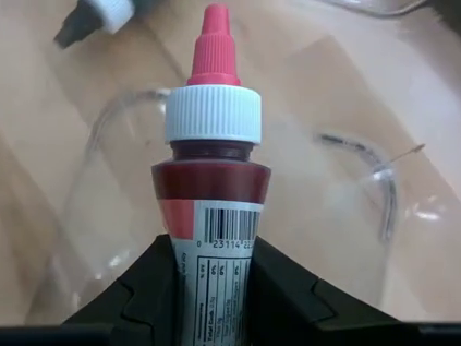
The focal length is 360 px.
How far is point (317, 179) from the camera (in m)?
0.17
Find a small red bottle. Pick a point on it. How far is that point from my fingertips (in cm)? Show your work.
Where the fingertips would meet: pixel (215, 255), depth ≈ 10.9 cm
Small red bottle: pixel (211, 164), depth ≈ 8.3 cm
Forward = object depth − fingertip depth = 8.3 − 10.9 = -2.6 cm
Right of the fingertips ≈ -0.3 cm
Down from the fingertips ≈ -2.6 cm
Total distance = √(forward² + right² + down²) = √((-2.6)² + (-0.3)² + (-2.6)²) = 3.7 cm
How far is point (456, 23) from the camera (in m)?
0.18
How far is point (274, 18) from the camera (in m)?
0.18
